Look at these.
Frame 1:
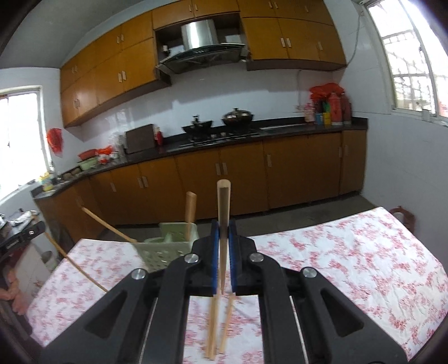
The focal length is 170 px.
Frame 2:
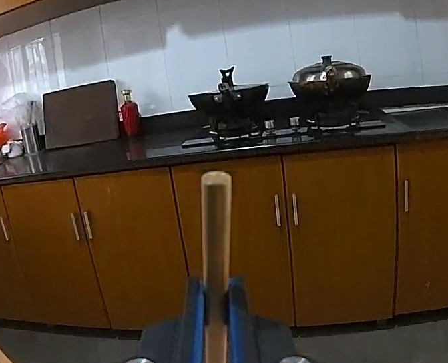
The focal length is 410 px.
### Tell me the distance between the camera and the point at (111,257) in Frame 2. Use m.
1.5 meters

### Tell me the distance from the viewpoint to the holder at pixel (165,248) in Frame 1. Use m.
0.3 meters

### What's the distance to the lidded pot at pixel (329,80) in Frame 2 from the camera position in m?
1.4 meters

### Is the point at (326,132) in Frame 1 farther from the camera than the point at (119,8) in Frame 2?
No

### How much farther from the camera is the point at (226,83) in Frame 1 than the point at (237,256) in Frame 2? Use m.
0.3 meters

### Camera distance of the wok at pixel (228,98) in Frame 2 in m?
1.5 meters

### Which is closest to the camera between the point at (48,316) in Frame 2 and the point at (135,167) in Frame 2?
The point at (135,167) in Frame 2

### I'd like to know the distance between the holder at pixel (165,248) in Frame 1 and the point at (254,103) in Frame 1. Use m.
1.9 meters

